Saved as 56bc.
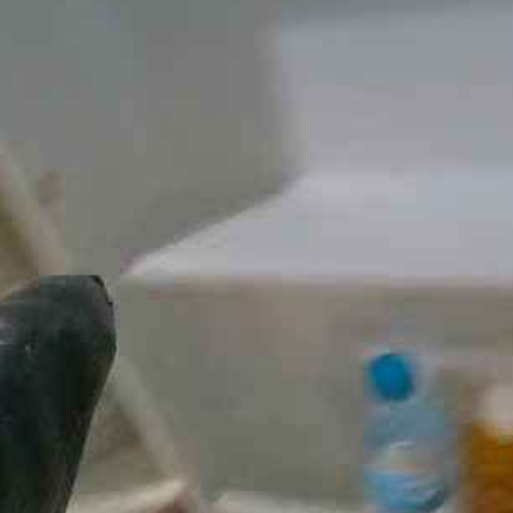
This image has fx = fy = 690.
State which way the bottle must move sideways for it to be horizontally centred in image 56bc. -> left
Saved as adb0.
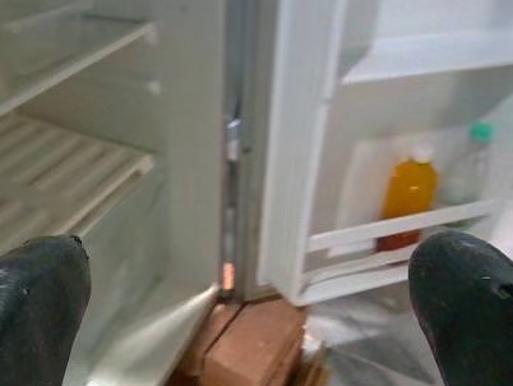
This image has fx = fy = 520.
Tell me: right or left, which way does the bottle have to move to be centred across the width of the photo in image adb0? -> left
